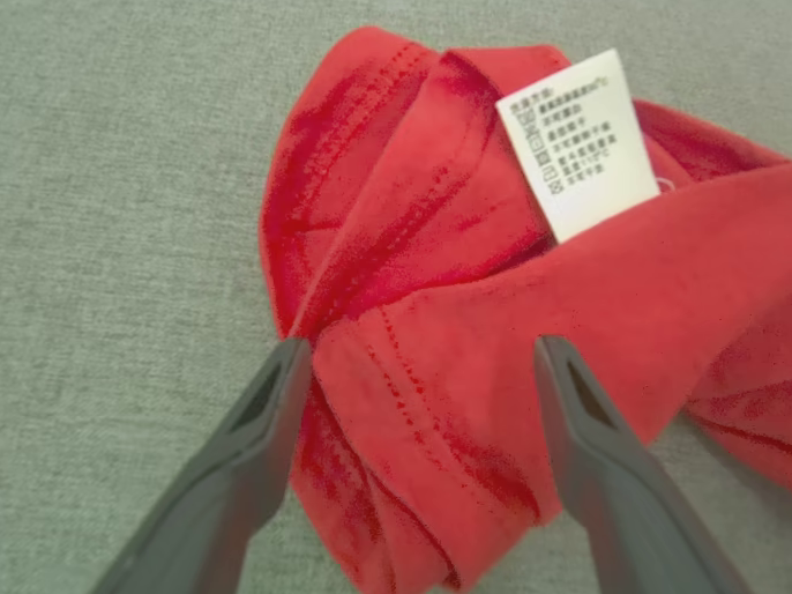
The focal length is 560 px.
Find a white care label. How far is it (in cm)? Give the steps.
Pixel: (577, 142)
Edges: (552, 74), (618, 213)
Apparent size = sqrt((618 - 552)^2 + (213 - 74)^2) = 154 px
Real size ≈ 3.3 cm
Depth = focal length * real size / apparent size = 560 * 3.3 / 154 = 12.0 cm
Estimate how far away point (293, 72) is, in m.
0.17
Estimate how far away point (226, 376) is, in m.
0.13
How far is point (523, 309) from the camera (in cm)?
11.7
